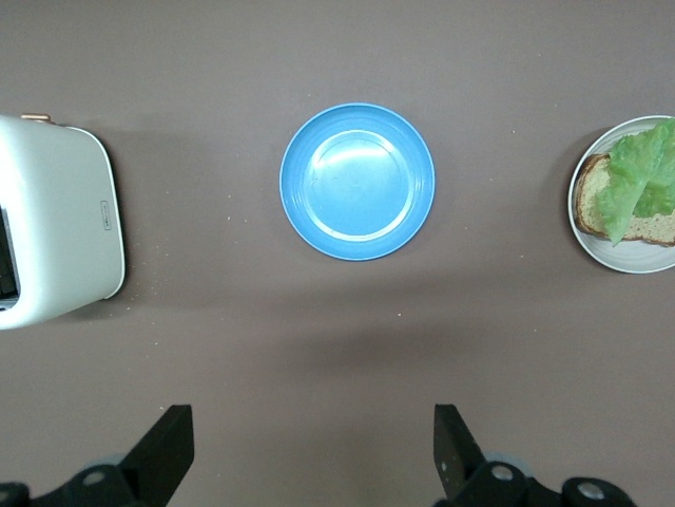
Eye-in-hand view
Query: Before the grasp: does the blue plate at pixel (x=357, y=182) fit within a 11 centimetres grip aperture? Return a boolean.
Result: False
